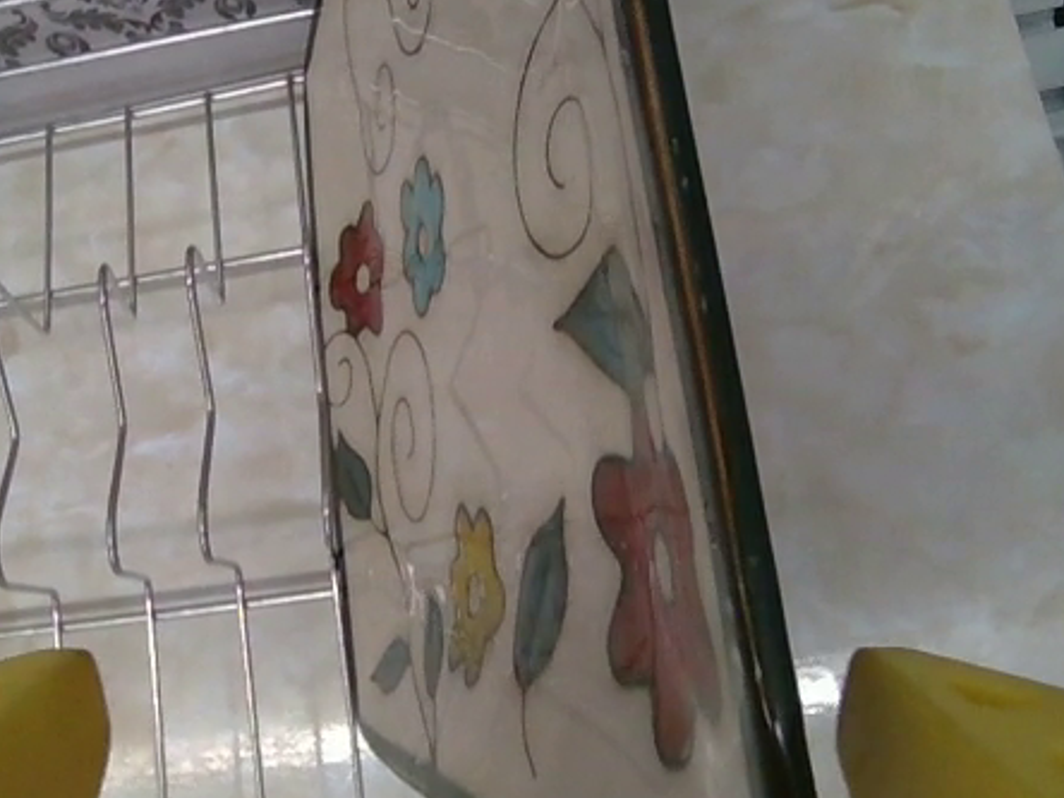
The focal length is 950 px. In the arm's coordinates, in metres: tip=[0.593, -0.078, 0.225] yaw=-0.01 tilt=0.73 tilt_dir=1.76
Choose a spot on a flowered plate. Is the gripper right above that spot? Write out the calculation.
Flowered plate: at (571, 665)
Going straight down, the gripper lands at: (527, 660)
Error right in the picture ~ 0.007 m
Error up in the picture ~ 0.000 m
Picture right, in the arm's axes = (cos(yaw), sin(yaw)) = (cos(-0.01), sin(-0.01)) = (1.000, -0.010)
Picture up, in the arm's axes = (-sin(yaw), cos(yaw)) = (0.010, 1.000)
Move = error right * picture right + error up * picture up = 0.007 * (1.000, -0.010) + 0.000 * (0.010, 1.000) = (0.007, 0.000) m
Goal = tip + move = (0.593, -0.078) + (0.007, 0.000) = (0.600, -0.078) m
Length of the move = sqrt(0.007**2 + 0.000**2) = 0.007 m
Lined up (within 0.02 m)? 0.007 < 0.02, so yes
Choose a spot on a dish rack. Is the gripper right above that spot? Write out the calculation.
Dish rack: at (17, 415)
Going straight down, the gripper lands at: (527, 660)
Error right in the picture ~ -0.199 m
Error up in the picture ~ 0.071 m
Picture right, in the arm's axes = (cos(yaw), sin(yaw)) = (cos(-0.01), sin(-0.01)) = (1.000, -0.010)
Picture up, in the arm's axes = (-sin(yaw), cos(yaw)) = (0.010, 1.000)
Move = error right * picture right + error up * picture up = -0.199 * (1.000, -0.010) + 0.071 * (0.010, 1.000) = (-0.198, 0.073) m
Goal = tip + move = (0.593, -0.078) + (-0.198, 0.073) = (0.395, -0.005) m
Length of the move = sqrt((-0.198)**2 + 0.073**2) = 0.211 m
Lined up (within 0.02 m)? 0.211 >= 0.02, so no
